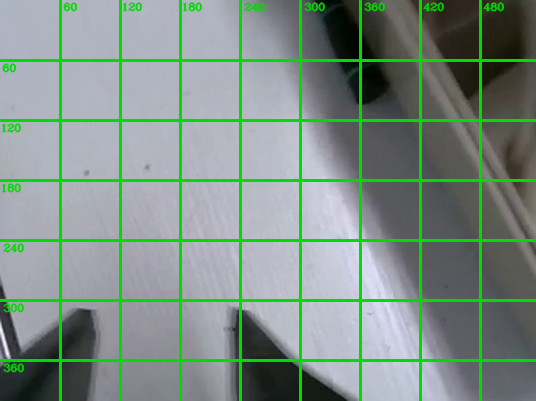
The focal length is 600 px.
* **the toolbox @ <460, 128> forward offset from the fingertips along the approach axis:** 7.5 cm.
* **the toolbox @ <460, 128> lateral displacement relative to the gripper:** 9.6 cm to the right.
